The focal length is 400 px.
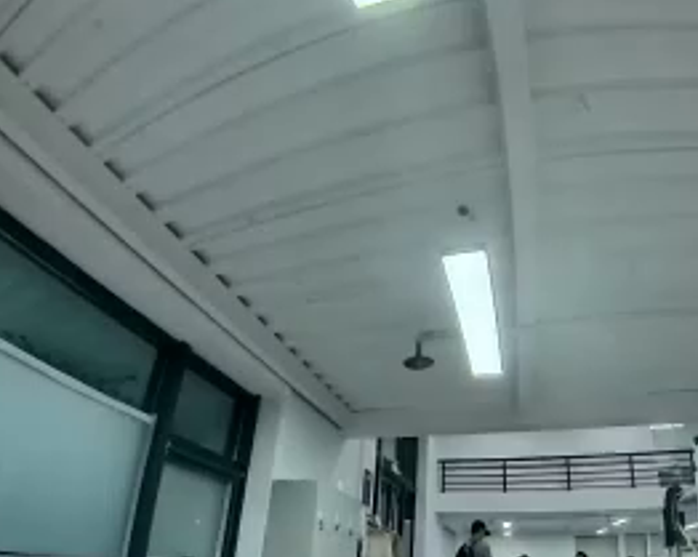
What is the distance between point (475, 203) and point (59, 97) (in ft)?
6.34

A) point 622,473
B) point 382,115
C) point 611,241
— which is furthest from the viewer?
point 622,473

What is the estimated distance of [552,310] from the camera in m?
2.48

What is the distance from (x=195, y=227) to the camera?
224.5 centimetres

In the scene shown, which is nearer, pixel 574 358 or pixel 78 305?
pixel 78 305

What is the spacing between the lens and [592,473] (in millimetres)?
4858

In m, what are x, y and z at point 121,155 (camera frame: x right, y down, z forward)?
(-1.075, -0.640, 1.884)

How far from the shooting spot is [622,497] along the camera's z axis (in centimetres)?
451.5

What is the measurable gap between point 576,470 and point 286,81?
6.00 m

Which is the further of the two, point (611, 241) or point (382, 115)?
point (611, 241)

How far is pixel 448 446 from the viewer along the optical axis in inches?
216.95

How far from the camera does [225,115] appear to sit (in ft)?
5.65

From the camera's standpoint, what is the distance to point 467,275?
5.897 feet

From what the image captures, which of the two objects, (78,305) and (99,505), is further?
(78,305)

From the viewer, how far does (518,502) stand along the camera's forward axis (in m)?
4.86

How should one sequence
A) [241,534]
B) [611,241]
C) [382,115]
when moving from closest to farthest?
[382,115]
[611,241]
[241,534]

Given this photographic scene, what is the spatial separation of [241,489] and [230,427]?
1.799ft

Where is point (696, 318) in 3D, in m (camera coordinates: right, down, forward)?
(2.343, 0.108, 2.274)

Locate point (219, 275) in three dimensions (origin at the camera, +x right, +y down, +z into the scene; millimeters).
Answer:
(-816, -39, 2571)

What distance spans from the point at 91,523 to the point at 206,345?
1.37 m

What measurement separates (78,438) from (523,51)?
8.745ft

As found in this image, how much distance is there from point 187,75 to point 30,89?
0.77 meters

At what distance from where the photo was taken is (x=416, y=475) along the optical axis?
530.3 centimetres
